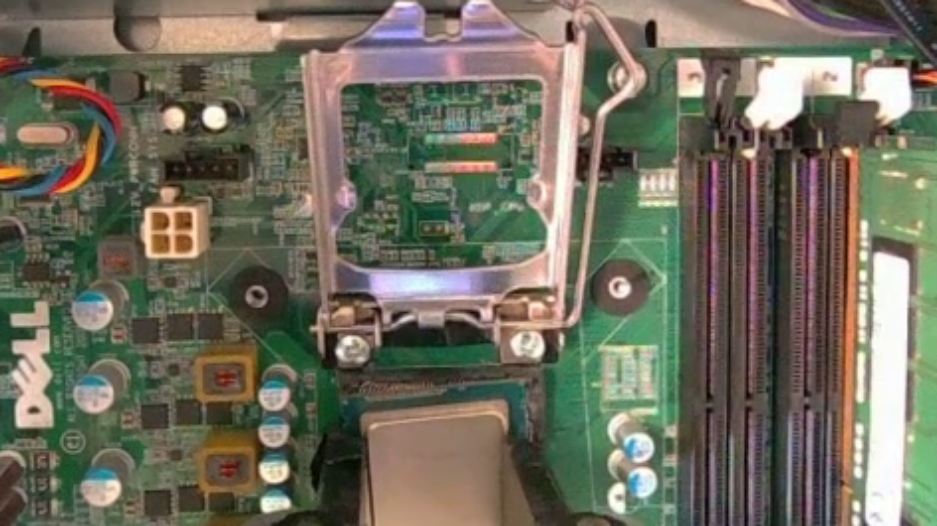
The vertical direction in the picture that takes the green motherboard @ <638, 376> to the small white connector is up.
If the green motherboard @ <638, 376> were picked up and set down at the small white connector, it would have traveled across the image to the left.
